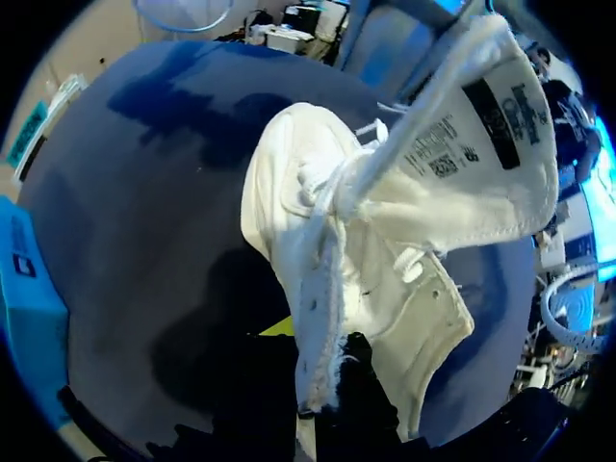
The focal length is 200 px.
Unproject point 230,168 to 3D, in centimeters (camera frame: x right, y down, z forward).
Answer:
(-9.0, -8.0, 22.1)

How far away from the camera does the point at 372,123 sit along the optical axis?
11.23 inches

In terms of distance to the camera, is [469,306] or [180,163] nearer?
[180,163]

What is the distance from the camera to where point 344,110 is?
0.287 m

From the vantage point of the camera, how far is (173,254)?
18.4cm

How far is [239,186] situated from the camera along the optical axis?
218 mm

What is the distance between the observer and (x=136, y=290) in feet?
0.534

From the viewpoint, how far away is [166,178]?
0.665 ft

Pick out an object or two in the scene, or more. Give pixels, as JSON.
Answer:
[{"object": "shoe", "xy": [366, 250]}, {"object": "tongue", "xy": [481, 144]}]

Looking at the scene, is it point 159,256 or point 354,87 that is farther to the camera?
point 354,87

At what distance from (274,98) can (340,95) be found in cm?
12.0

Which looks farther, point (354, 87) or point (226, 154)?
point (354, 87)

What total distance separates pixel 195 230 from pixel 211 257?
35 mm

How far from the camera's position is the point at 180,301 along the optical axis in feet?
0.568

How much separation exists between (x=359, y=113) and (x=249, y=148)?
7.83 inches

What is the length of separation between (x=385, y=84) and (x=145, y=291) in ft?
2.734

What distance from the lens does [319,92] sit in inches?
11.43

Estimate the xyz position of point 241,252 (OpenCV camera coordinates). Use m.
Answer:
(-0.066, 0.017, 0.200)
